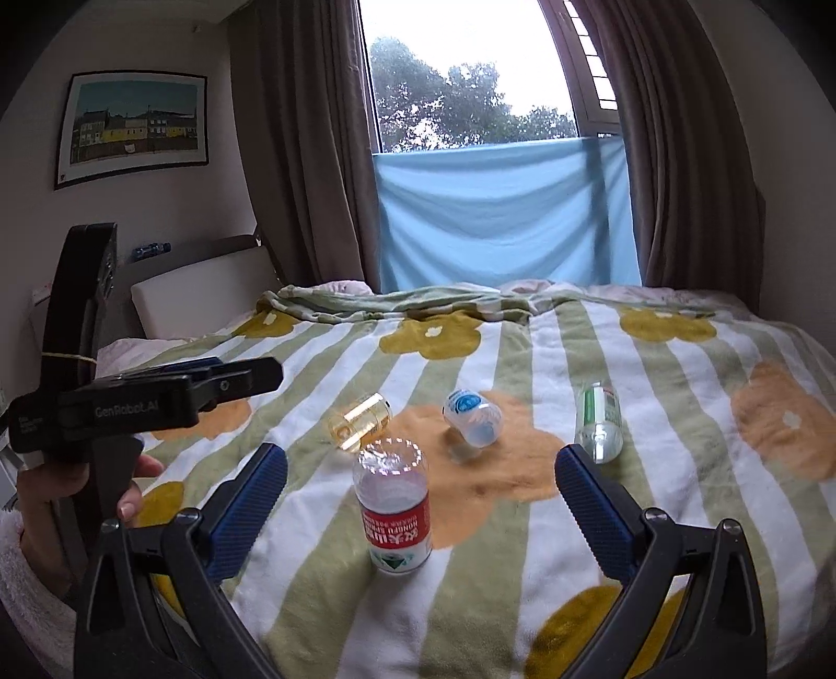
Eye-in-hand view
Give the pixel coordinates of a green-labelled cup.
Answer:
(599, 421)
Estimate how far from the lens the amber cup is. (in centimeters) A rough figure will do. Spell it out.
Answer:
Forty-two centimetres
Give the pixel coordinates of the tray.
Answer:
Not visible
Find a blue cloth and give the pixel.
Answer:
(507, 214)
Point to a red-labelled cup.
Answer:
(393, 510)
